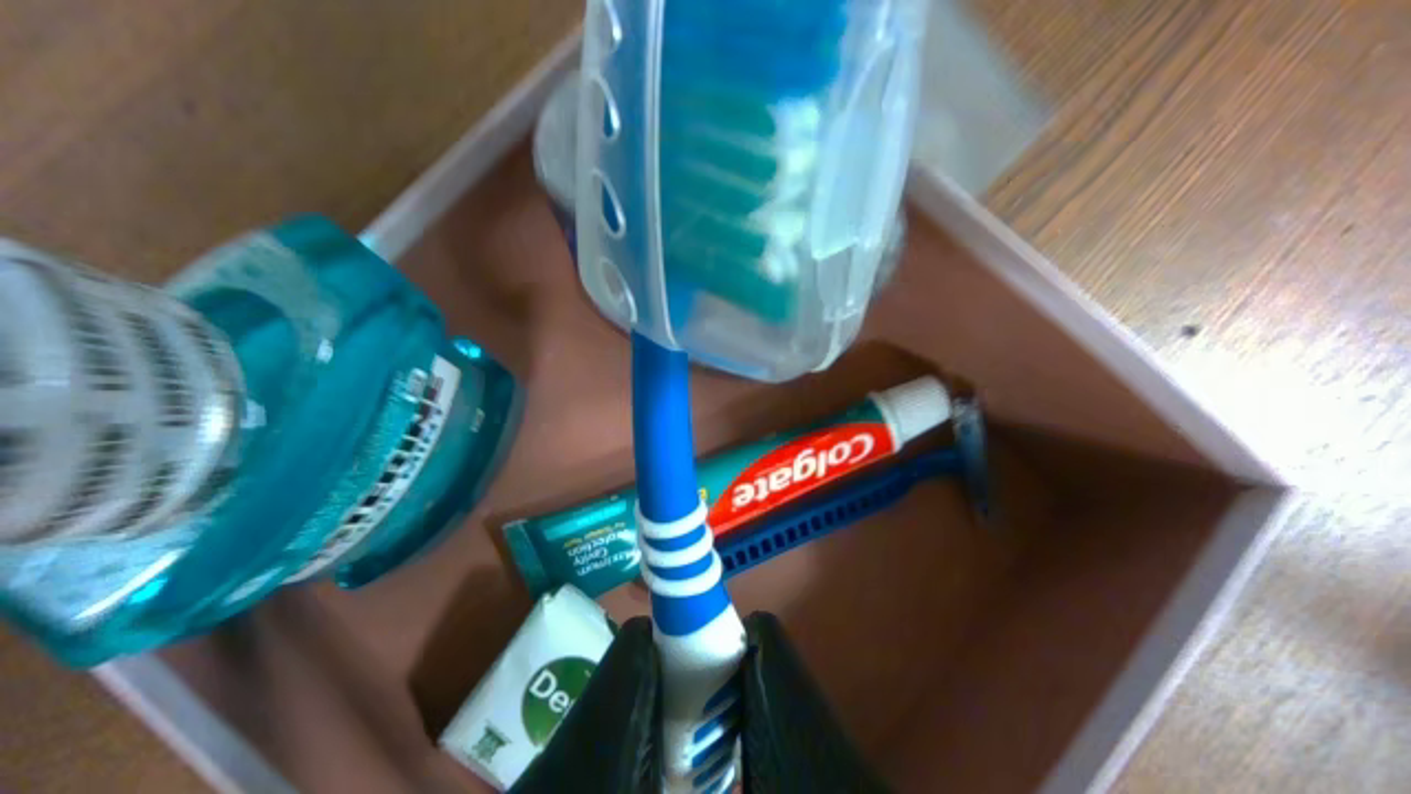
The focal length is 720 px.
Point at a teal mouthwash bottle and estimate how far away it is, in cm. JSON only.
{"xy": [256, 428], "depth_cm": 10.3}
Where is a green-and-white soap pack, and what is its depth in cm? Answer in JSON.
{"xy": [525, 693], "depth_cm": 19.8}
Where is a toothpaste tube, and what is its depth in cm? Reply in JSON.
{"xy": [576, 543], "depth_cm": 22.7}
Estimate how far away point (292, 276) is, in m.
0.112
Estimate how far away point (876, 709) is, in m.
0.233
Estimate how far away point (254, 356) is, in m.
0.104
